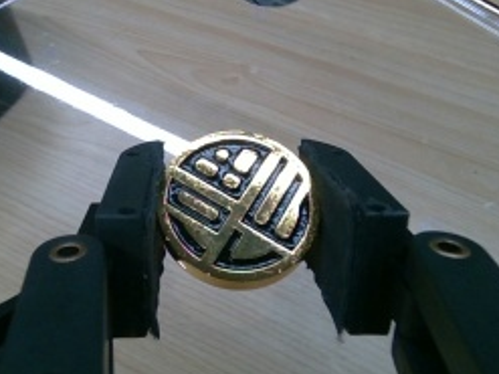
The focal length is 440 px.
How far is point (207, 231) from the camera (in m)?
0.084
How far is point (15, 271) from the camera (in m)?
0.193
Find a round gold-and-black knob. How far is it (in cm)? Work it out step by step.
Pixel: (235, 205)
Opposite edges: (164, 209), (318, 209)
Apparent span = 318 − 164 = 154 px
True span ≈ 3.0 cm
Distance from the camera = focal length × true span ÷ apparent span = 440 × 3.0 ÷ 154 = 8.6 cm
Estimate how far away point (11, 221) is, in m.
0.208
